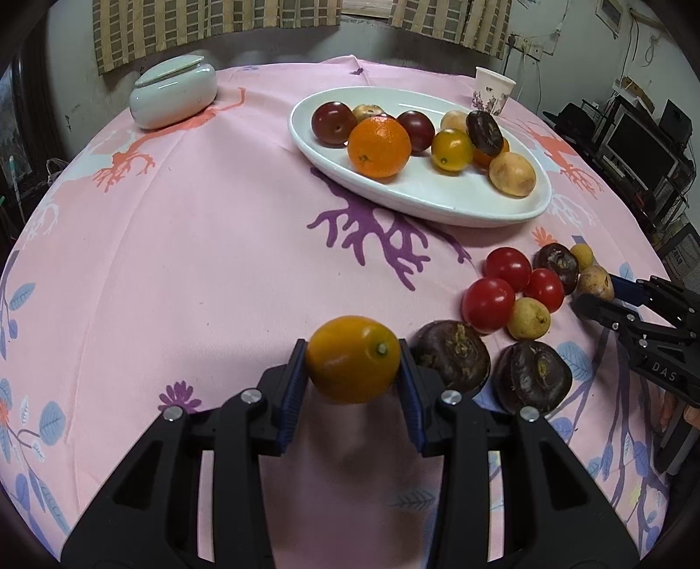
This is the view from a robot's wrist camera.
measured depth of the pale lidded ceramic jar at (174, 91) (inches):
8.7
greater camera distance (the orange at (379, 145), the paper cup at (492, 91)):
paper cup
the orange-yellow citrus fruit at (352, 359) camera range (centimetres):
9.6
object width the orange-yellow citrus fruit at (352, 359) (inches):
1.5
